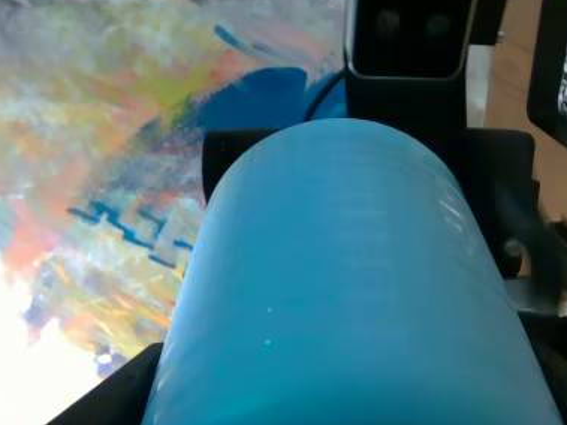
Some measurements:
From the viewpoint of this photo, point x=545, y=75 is 0.608 m away.
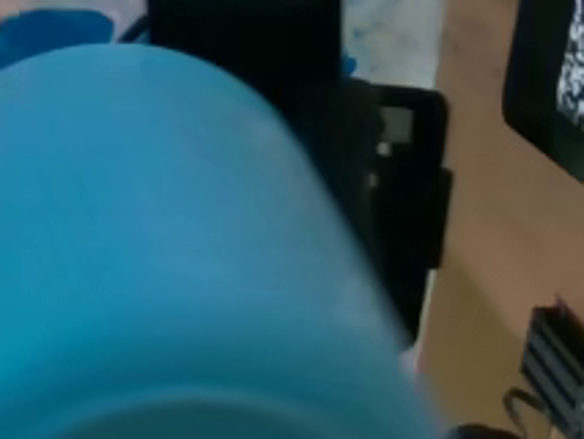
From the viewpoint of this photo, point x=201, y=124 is 0.111 m away.
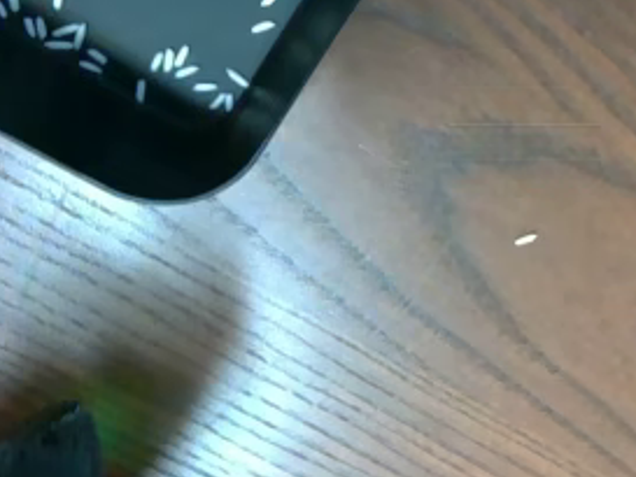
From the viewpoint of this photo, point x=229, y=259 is 0.239 m away.
